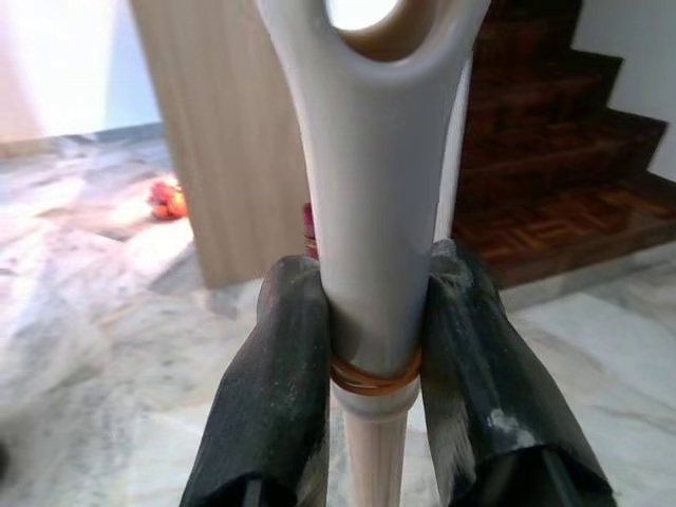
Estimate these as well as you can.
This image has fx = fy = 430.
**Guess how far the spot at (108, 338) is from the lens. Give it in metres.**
1.243 metres

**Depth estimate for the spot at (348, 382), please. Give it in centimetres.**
8.9 centimetres

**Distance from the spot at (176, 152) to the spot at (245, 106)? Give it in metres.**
0.222 metres

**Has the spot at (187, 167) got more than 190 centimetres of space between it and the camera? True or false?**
False

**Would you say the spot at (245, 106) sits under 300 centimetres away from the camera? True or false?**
True

